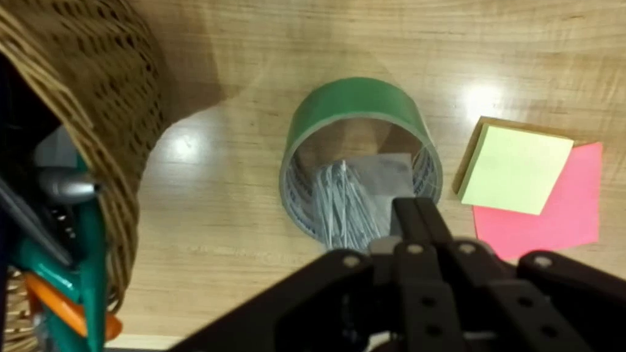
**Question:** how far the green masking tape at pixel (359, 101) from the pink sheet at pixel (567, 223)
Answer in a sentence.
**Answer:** The direct distance between the green masking tape at pixel (359, 101) and the pink sheet at pixel (567, 223) works out to 6.7 in.

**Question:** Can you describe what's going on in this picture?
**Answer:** A black gripper reaches over a light wooden surface toward a green roll of tape with a bundle of thin silvery strips inside it. A woven basket holding tools or pens, some with teal and orange parts, sits on the left. On the right are a pale yellow pad of paper and a pink sheet.

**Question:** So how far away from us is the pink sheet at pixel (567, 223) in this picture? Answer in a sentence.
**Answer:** The pink sheet at pixel (567, 223) has a depth from the camera of 11.2 in.

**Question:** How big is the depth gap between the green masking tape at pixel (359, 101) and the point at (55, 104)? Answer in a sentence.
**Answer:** The range offset of the green masking tape at pixel (359, 101) beyond the point at (55, 104) is 3.3 in.

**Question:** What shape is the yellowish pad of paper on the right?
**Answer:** Roughly square

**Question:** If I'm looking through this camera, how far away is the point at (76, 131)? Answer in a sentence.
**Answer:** The distance between the lens and the point at (76, 131) is 5.4 in.

